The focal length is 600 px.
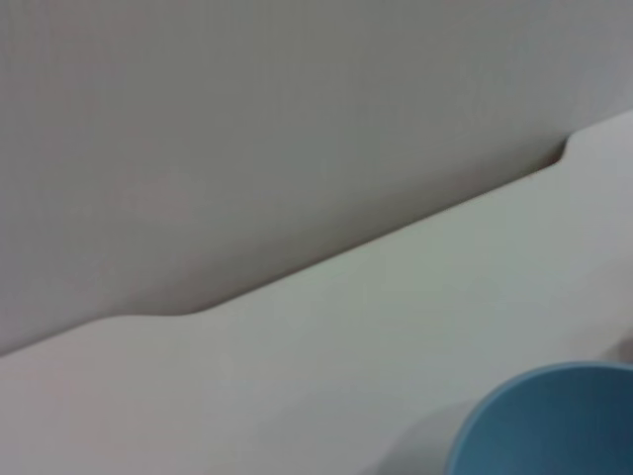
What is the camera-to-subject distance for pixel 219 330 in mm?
326

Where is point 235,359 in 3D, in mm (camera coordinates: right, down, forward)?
(-38, 62, 312)

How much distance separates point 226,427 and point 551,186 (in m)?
0.29

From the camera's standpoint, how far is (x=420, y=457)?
0.28 m

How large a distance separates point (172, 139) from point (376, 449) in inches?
6.94

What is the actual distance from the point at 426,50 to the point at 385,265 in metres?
0.13

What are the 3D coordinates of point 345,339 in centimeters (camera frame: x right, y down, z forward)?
(1.9, 5.4, 32.4)

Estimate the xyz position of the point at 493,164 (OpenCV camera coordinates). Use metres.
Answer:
(0.142, -0.059, 0.470)

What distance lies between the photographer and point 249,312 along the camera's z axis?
336 mm

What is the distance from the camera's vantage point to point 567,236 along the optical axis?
39.8 centimetres

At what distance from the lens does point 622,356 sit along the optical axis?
12.79 inches

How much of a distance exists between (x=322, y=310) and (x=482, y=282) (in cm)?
9.9

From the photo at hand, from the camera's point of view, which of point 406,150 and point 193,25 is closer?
point 193,25

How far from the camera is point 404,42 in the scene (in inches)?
13.34

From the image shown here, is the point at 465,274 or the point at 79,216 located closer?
the point at 79,216

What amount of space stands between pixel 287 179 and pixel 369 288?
0.08 meters

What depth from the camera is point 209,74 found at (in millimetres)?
284

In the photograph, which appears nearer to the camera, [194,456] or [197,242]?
[194,456]

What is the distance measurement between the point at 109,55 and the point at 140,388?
0.16m

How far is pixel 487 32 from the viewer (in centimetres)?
37.1

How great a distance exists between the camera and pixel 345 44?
317mm
